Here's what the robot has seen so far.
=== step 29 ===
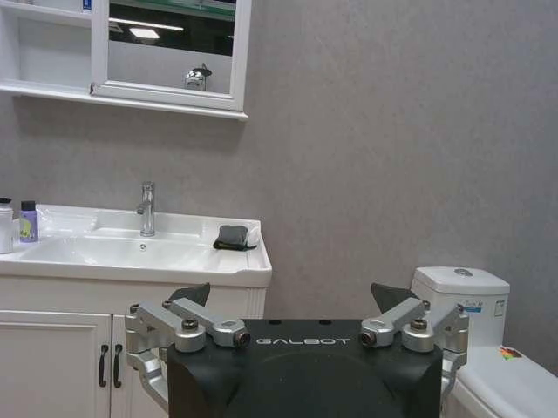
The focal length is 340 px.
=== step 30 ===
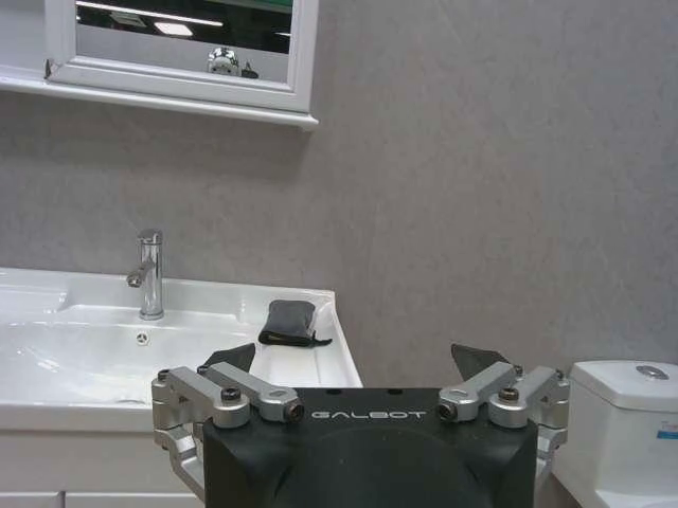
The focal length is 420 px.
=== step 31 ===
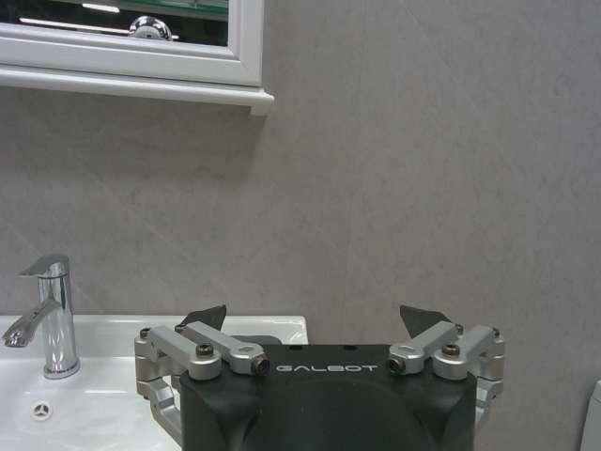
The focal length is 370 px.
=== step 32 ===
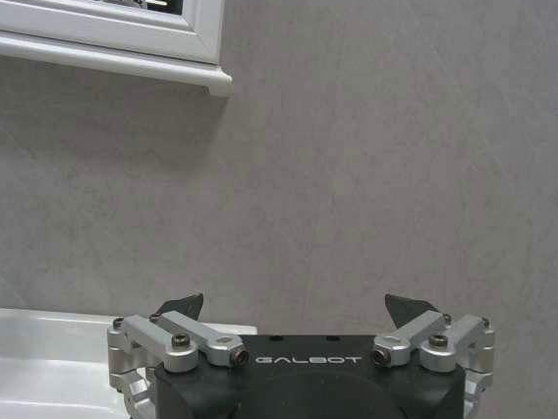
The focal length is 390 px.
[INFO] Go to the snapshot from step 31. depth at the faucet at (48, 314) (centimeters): 55
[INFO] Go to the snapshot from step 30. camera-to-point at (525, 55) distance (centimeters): 100
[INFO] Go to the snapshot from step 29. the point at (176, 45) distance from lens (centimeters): 112
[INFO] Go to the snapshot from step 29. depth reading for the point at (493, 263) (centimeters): 154
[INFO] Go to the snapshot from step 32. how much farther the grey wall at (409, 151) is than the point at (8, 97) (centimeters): 11
